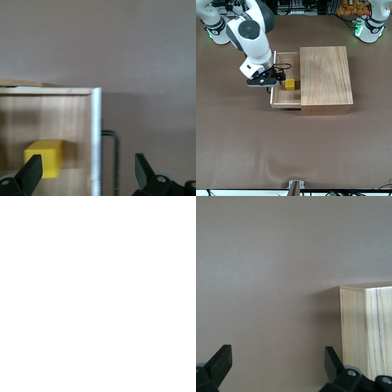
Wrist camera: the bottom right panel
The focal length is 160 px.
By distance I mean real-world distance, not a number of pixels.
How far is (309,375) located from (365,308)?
0.40 metres

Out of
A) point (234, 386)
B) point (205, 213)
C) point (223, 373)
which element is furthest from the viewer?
point (234, 386)

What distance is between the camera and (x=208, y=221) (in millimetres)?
597

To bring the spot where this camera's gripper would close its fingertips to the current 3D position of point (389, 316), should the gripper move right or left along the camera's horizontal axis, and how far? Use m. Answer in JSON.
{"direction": "right", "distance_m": 0.268}

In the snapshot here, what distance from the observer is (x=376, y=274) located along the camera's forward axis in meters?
0.63

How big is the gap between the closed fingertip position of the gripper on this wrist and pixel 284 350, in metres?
0.51

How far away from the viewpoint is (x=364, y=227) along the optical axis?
0.62 m

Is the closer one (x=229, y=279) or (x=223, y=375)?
(x=223, y=375)

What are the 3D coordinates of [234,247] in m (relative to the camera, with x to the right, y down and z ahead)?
(-0.231, -0.182, 0.607)

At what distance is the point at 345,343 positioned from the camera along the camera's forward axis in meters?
0.63

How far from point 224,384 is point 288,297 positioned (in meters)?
0.46

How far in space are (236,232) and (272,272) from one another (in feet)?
0.68

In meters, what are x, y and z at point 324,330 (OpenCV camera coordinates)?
(0.122, 0.146, 0.641)

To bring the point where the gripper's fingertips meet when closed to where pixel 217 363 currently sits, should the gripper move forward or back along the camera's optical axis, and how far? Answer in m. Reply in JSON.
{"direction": "back", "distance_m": 0.046}

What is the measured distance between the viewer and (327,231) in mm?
613

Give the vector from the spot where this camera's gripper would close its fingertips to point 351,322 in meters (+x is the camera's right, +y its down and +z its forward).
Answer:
(0.211, 0.034, 0.379)

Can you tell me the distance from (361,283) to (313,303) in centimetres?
20.2

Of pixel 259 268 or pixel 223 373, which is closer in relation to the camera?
pixel 223 373

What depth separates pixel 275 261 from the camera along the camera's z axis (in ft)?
2.02

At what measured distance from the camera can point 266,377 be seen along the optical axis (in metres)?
0.65

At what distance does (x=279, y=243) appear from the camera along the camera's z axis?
2.004 feet

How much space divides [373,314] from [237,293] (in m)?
0.48

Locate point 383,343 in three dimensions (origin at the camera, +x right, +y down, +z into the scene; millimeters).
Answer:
(240, 132, 429)

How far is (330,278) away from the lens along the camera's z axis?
2.055 feet

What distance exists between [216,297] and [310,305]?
1.234 ft

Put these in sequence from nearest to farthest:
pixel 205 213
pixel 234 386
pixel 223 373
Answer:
pixel 223 373, pixel 205 213, pixel 234 386

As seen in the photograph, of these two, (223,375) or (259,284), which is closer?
(223,375)
